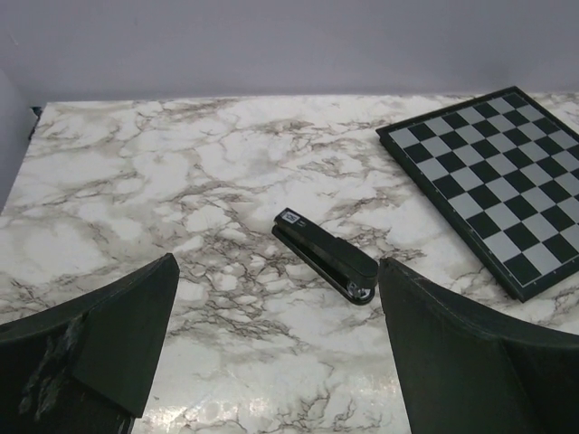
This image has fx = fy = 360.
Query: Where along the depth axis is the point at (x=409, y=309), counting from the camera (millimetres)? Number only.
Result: 112
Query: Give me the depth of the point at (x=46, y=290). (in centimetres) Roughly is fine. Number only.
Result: 41
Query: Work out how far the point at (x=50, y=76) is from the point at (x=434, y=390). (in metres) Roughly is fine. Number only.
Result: 0.69
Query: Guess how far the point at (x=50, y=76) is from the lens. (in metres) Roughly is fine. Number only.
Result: 0.56
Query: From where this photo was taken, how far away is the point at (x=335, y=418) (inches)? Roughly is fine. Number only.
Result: 14
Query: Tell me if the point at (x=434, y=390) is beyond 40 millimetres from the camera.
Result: Yes
